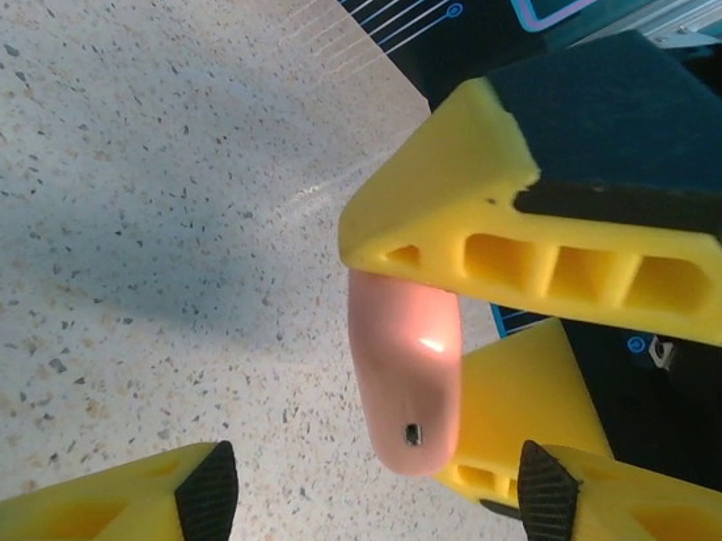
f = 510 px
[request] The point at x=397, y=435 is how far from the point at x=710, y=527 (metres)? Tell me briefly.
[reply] Looks like 0.053 meters.
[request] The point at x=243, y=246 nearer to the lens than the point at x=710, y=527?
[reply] No.
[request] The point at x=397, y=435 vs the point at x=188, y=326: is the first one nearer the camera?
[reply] Yes.
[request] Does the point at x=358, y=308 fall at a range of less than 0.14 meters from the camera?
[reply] Yes.
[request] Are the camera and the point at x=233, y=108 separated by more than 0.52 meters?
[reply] No.
